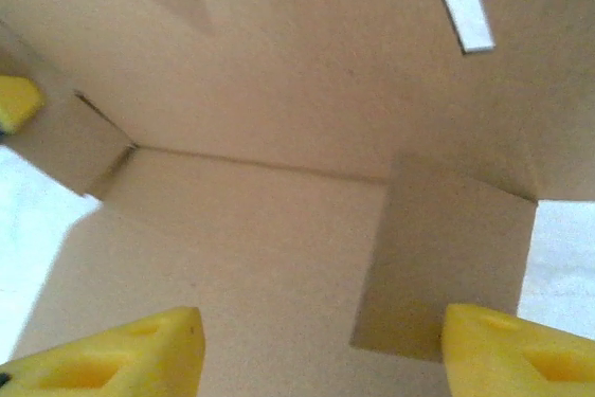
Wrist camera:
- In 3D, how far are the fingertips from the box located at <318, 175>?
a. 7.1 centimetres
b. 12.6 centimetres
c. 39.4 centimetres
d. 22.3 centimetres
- a
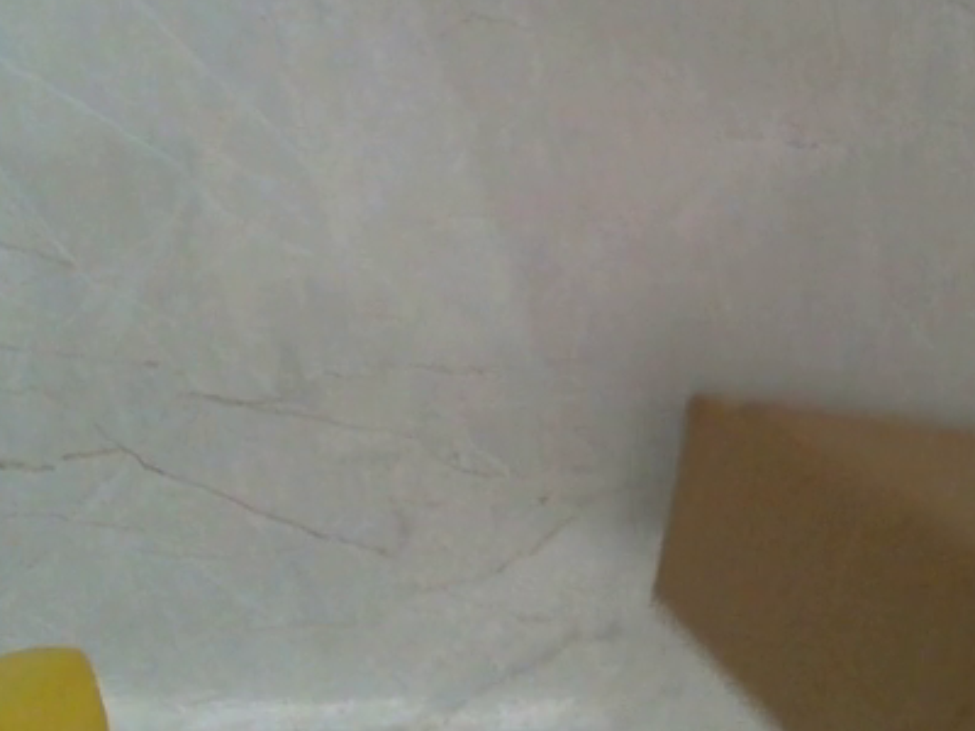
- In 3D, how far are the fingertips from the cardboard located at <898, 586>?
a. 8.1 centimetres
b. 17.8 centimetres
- a
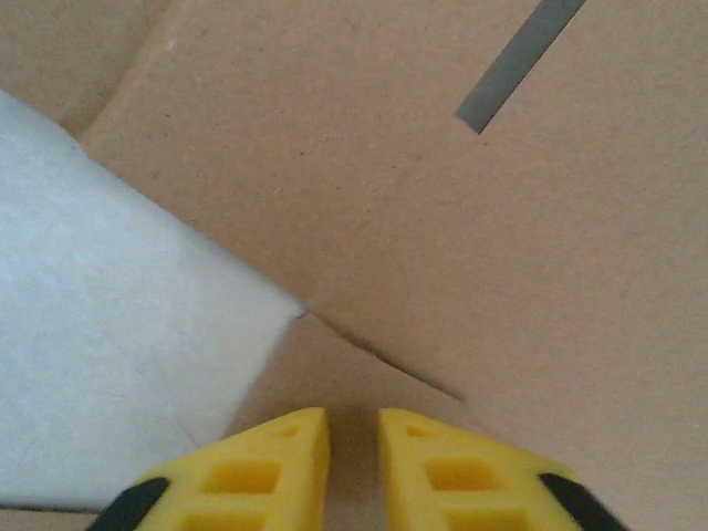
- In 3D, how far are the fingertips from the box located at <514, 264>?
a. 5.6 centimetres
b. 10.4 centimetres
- a
